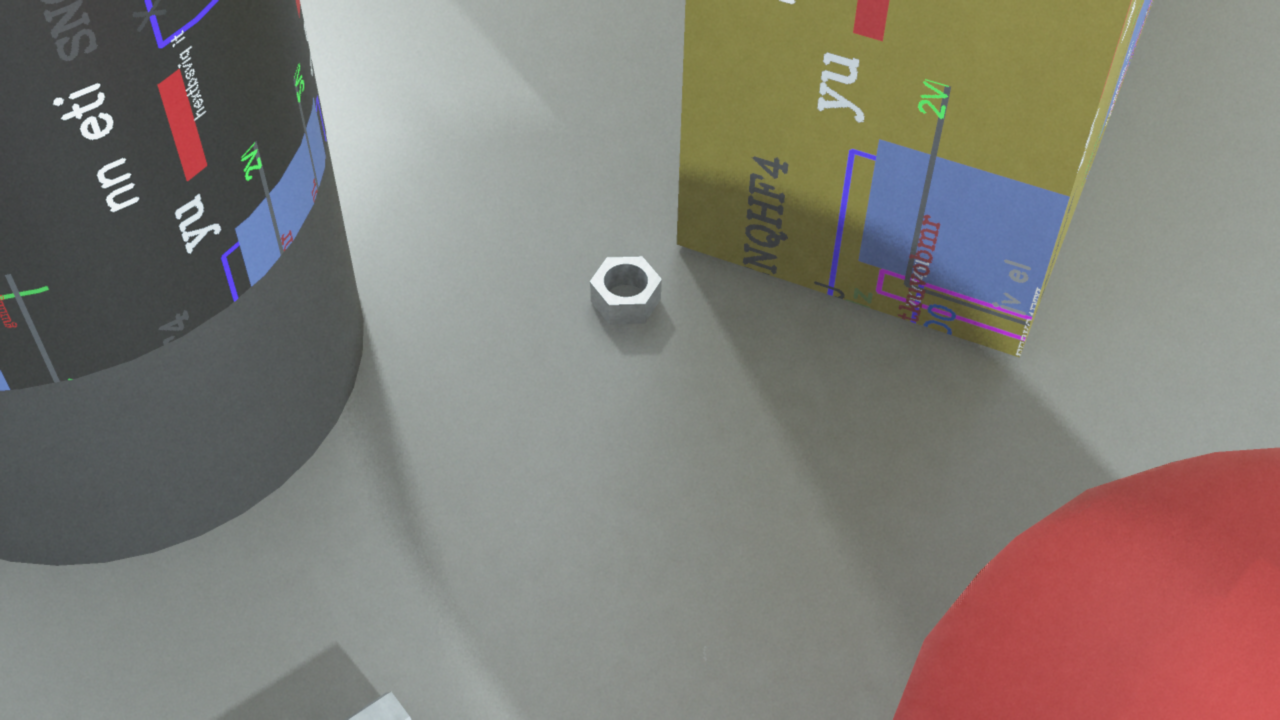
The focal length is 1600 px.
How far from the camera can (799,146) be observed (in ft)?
0.758

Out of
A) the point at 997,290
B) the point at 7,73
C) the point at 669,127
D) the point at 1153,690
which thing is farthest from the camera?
the point at 669,127

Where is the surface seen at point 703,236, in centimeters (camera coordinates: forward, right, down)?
(25.4, 1.0, -2.0)

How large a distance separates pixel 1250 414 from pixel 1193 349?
0.54 inches

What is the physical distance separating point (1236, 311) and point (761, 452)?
0.265ft

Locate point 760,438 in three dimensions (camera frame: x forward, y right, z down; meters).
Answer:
(0.236, 0.018, 0.012)

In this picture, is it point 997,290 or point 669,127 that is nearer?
point 997,290

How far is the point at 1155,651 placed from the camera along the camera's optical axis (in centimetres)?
13.5

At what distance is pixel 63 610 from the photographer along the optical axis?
0.218 m

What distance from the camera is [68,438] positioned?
200mm

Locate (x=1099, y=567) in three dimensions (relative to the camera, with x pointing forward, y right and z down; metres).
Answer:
(0.145, 0.042, 0.019)

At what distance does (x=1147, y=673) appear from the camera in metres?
0.134

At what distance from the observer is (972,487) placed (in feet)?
0.758

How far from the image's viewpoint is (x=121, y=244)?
180 mm

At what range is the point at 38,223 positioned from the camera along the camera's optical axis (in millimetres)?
172

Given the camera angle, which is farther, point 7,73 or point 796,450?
point 796,450

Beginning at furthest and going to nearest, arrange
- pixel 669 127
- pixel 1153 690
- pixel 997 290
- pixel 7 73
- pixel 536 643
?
1. pixel 669 127
2. pixel 997 290
3. pixel 536 643
4. pixel 7 73
5. pixel 1153 690

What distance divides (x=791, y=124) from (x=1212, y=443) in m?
0.078

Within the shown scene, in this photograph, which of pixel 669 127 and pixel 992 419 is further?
pixel 669 127

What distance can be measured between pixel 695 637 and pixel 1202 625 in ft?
0.300

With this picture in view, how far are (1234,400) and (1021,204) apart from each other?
0.164 feet

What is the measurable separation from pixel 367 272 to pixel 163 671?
7.3 cm

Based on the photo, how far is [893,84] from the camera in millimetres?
215
